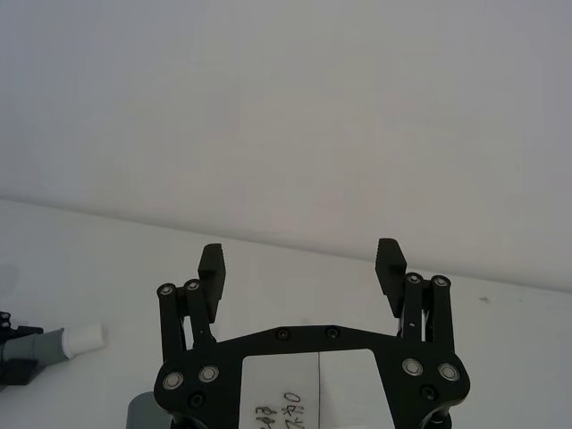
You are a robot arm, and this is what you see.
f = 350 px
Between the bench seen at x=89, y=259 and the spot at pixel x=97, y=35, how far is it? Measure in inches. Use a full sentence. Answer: The Euclidean distance from the spot at pixel x=97, y=35 to the bench seen at x=89, y=259 measures 9.7 inches.
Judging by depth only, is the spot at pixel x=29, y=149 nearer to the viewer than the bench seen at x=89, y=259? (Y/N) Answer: N
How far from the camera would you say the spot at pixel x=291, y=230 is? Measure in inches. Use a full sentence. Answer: The estimated depth of the spot at pixel x=291, y=230 from the camera is 17.9 inches.
